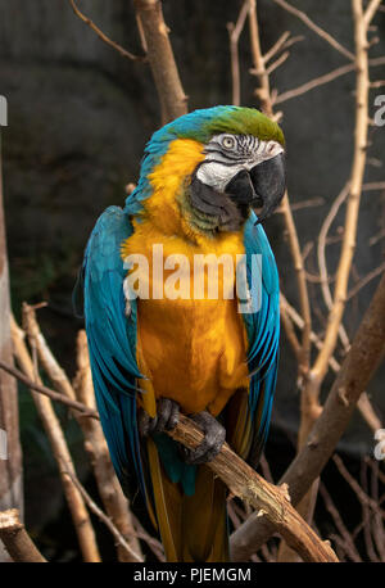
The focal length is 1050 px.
Question: Is the parrot located at column 189, row 329 more than 3 inches in width?
(1) Yes (2) No
Answer: 1

Question: depth of the parrot located at column 189, row 329
(1) 37.0 inches (2) 17.8 inches
Answer: 1

